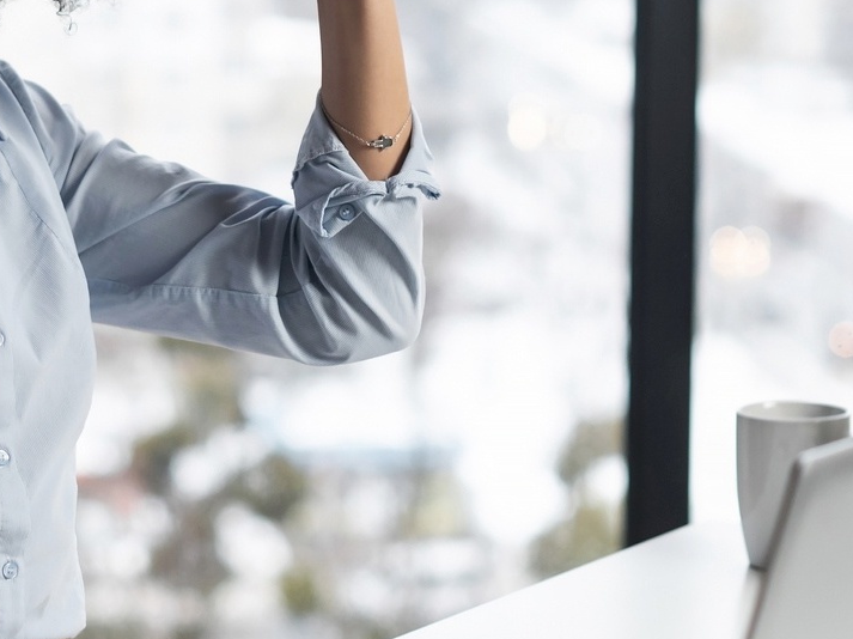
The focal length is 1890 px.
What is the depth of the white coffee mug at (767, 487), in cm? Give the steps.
Edge pixels: (762, 402), (762, 568)
Actual span ≈ 14.1 cm
Span in pixels = 568 - 402 = 166 px
Distance = focal length * actual span / span in pixels = 1890 * 14.1 / 166 = 160.5 cm
